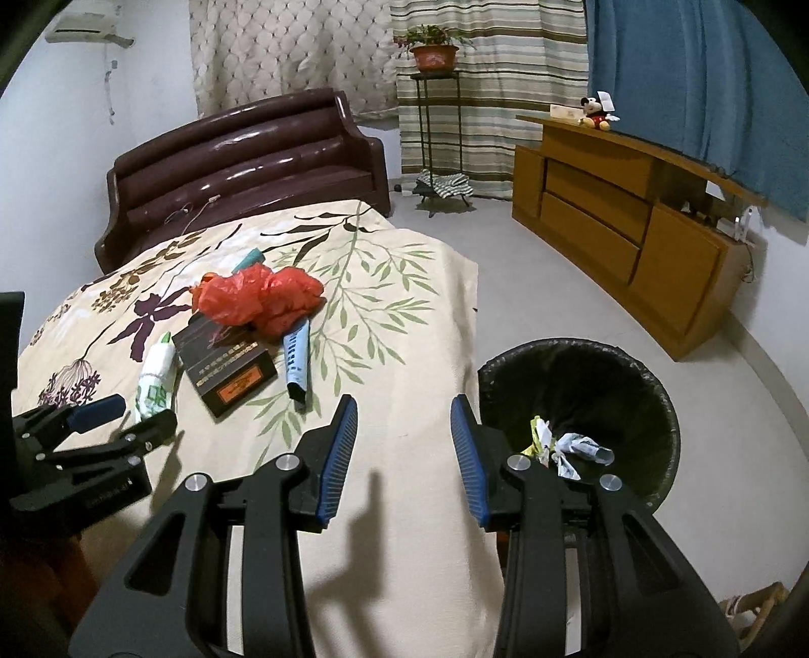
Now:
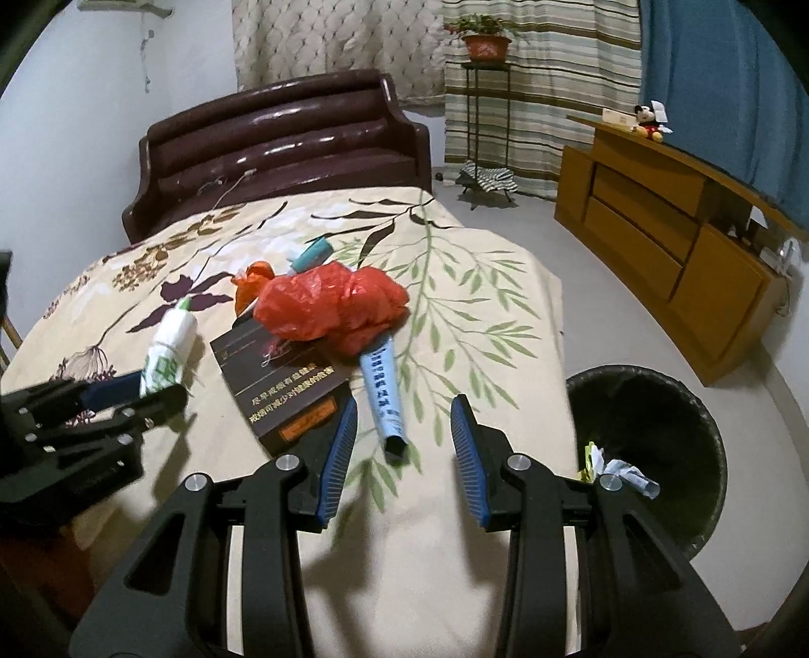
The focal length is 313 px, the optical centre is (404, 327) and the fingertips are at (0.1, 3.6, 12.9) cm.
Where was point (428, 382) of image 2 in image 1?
[333, 350]
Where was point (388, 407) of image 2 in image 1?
[292, 365]
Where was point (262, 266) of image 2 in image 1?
[211, 276]
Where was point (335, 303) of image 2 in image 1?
[256, 293]
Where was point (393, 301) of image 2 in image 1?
[307, 291]
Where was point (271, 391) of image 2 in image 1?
[212, 363]
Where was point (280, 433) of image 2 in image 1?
[218, 393]
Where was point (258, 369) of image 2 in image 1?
[204, 351]
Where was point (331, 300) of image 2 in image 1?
[252, 291]
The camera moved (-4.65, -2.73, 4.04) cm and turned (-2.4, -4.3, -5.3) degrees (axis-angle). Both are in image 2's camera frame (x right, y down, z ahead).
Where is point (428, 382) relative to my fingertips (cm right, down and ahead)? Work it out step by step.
Match in image 1: (333, 350)
Lens distortion: small
Without the rotation = (333, 350) rotated by (2.4, 4.3, 5.3) degrees = (356, 331)
Disparity in x = 356 − 428 = -72 px
Pixels from centre = 356 − 404 = -48 px
Depth = (focal length × move right − pixels from centre × move ahead) / disparity = (313 × (-4.65) − (-48) × 4.04) / (-72) = (-1455.45 − (-193.92)) / (-72) = -1261.53 / (-72) = 17.5 cm
Right of the camera = (x − centre x) × depth / focal length = (428 − 404) × 17.5 / 313 = 1.3 cm
Down from the camera = (y − centre y) × depth / focal length = (382 − 327) × 17.5 / 313 = 3.1 cm
Offset = (right, down, depth) − fingertips = (1.3, 3.1, 17.5) − (0.1, 3.6, 12.9) = (1.2, -0.5, 4.6) cm
Between the fingers? no
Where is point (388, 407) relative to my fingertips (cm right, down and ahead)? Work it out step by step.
Match in image 1: (292, 365)
Lens distortion: too large to triangulate
Estimated depth ≈ 14.0 cm
Right of the camera = (x − centre x) × depth / focal length = (388 − 404) × 14.0 / 313 = -0.7 cm
Down from the camera = (y − centre y) × depth / focal length = (407 − 327) × 14.0 / 313 = 3.6 cm
Offset = (right, down, depth) − fingertips = (-0.7, 3.6, 14.0) − (0.1, 3.6, 12.9) = (-0.8, 0.0, 1.1) cm
Between the fingers? maybe
